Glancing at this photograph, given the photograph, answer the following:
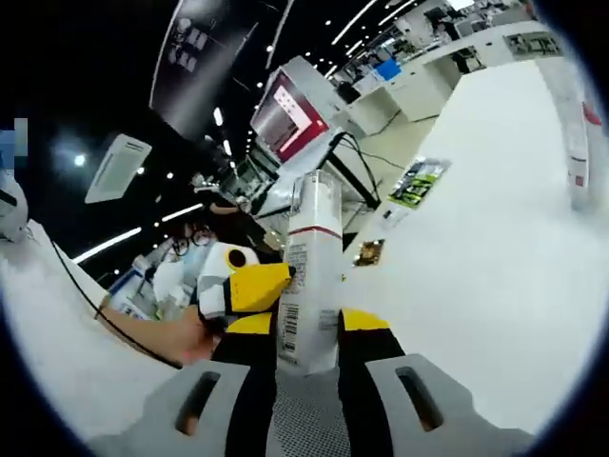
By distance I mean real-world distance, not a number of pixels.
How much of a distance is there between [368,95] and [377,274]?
11.927 feet

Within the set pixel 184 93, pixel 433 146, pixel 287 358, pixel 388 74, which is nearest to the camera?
pixel 287 358

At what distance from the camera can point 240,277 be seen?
11.1 cm

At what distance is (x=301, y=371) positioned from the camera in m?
0.08

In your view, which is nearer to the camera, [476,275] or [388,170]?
[476,275]

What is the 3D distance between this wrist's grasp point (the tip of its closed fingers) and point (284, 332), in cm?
4.2

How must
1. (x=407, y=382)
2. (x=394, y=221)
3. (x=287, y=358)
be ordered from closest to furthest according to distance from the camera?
1. (x=407, y=382)
2. (x=287, y=358)
3. (x=394, y=221)

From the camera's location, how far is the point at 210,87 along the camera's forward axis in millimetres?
466

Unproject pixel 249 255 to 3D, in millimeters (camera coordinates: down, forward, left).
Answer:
(36, 225, 65)

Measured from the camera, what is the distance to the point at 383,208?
451 mm

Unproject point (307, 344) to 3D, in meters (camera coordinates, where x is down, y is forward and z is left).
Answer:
(0.058, 0.086, -0.001)

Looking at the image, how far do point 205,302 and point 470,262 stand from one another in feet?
1.00

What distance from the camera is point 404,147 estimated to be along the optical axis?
218.6cm

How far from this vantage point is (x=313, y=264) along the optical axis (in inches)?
3.85

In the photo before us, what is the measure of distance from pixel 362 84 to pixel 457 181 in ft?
10.88

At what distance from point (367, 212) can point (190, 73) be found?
1767 millimetres

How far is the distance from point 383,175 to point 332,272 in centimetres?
229.1

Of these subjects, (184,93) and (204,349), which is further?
(184,93)

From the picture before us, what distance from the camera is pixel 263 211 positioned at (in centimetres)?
60.6

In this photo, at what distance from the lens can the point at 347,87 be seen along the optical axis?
112.13 inches

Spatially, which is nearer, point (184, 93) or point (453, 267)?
point (453, 267)

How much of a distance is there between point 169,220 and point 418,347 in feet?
15.81

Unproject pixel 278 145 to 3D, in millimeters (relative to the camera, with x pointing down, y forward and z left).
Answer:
(-292, 696, 103)

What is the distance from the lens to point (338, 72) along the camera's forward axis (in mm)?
4211

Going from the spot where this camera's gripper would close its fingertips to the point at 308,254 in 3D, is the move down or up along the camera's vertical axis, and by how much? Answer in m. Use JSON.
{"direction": "up", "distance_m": 0.040}

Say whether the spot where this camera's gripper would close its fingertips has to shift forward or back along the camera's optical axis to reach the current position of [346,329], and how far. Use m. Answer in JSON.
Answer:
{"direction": "back", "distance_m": 0.045}

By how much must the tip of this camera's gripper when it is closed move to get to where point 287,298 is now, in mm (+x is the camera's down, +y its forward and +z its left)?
(-17, -29, 21)
